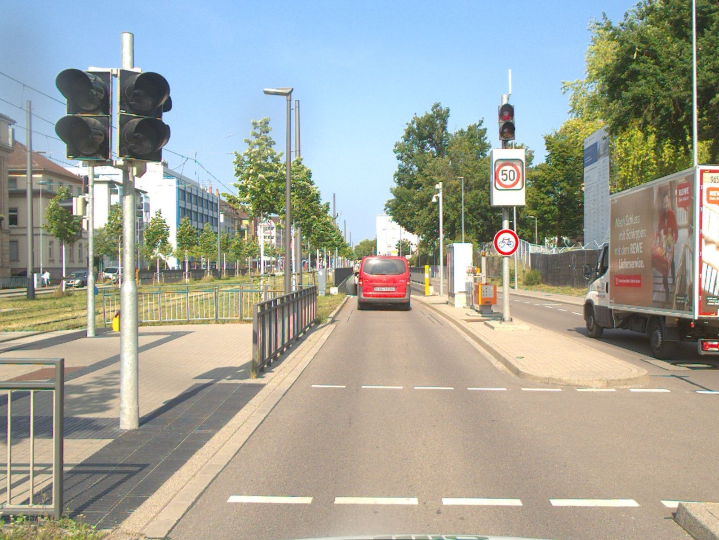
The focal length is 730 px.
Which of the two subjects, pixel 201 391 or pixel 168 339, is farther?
pixel 168 339

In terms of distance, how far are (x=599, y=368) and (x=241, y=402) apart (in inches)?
201

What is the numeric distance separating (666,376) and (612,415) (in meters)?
3.11

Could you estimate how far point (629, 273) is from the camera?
13.6 meters

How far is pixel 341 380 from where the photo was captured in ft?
31.9

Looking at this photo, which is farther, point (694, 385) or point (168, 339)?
point (168, 339)

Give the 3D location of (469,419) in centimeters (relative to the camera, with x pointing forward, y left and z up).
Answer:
(724, -110, -143)

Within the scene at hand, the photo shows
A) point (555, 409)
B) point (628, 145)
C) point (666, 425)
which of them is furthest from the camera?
point (628, 145)

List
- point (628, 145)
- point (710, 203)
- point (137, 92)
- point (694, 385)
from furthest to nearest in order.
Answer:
point (628, 145)
point (710, 203)
point (694, 385)
point (137, 92)

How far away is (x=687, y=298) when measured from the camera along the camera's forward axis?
36.7 feet

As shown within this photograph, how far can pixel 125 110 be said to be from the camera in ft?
20.9

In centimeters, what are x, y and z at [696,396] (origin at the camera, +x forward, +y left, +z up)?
(862, -408, -145)

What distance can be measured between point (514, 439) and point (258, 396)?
3248mm

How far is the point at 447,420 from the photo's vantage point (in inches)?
286

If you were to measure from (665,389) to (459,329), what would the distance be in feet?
28.3

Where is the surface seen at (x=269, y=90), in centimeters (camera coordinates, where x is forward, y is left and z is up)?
(1367, 169, 321)

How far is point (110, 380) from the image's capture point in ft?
31.5

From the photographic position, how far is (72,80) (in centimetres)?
635

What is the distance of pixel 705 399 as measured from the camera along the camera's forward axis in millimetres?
8345

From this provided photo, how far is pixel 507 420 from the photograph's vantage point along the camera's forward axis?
7208 millimetres

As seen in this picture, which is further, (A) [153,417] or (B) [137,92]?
(A) [153,417]

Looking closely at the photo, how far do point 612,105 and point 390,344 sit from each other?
82.6 feet

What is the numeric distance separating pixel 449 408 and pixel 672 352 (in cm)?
599
